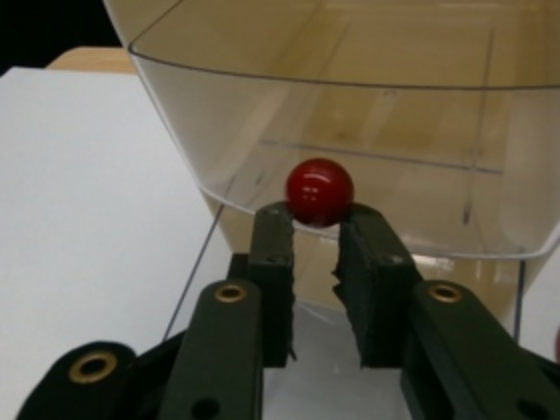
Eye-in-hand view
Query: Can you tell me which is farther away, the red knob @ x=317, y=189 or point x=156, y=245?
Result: Point x=156, y=245 is farther.
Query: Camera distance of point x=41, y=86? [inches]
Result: Maybe 18.7 inches.
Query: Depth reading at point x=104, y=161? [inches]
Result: Around 13.8 inches.
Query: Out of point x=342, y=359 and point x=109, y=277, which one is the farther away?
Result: Point x=109, y=277, it's more distant.
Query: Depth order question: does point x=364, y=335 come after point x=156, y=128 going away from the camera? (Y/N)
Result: N.
